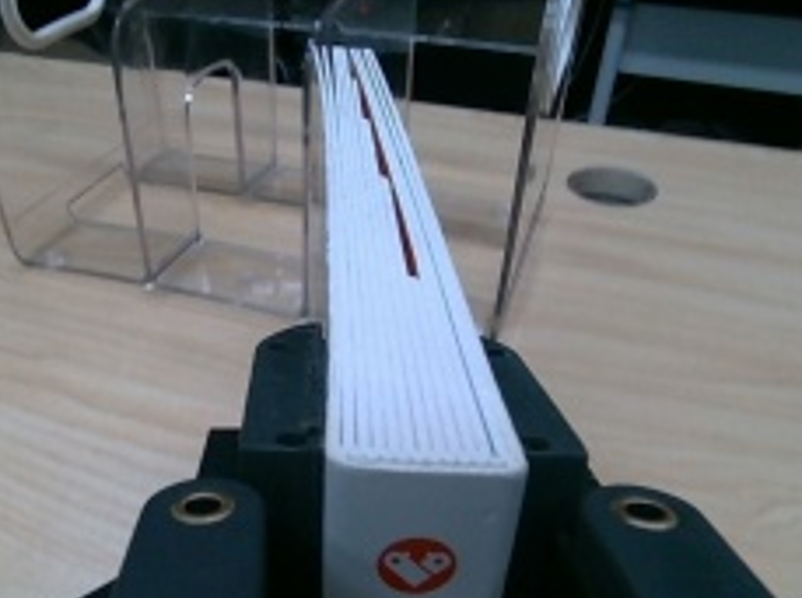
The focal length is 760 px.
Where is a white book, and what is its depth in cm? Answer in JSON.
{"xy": [425, 456], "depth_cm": 6.9}
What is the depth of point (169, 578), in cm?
6.3
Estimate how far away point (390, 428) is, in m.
0.072
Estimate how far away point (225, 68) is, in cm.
37.6
